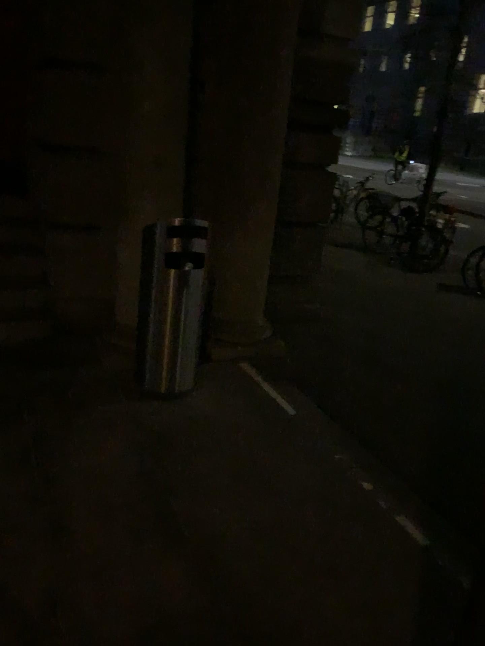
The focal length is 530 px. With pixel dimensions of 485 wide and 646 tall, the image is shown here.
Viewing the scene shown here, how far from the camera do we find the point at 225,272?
12.0ft

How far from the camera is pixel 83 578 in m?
1.83

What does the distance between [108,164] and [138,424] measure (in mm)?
1839

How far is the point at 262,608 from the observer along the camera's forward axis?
1.80 meters

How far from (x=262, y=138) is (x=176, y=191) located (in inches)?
24.9

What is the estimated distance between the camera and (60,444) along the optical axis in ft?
8.36

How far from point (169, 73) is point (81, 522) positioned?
2331mm

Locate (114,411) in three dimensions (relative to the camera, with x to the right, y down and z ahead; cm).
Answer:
(-69, 52, 289)

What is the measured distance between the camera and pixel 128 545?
199 centimetres

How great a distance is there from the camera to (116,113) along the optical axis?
336 centimetres

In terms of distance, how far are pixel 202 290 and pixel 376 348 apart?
1.98 metres

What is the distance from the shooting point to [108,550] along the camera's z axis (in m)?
1.96

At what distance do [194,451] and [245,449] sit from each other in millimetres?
259

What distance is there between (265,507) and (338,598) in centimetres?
50

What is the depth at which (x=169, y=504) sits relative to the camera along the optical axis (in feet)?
7.31

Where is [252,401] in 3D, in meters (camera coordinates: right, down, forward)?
(0.07, 0.51, 3.21)

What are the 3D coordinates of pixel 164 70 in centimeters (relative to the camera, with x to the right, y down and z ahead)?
(-43, -135, 294)

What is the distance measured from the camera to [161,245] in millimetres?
2781
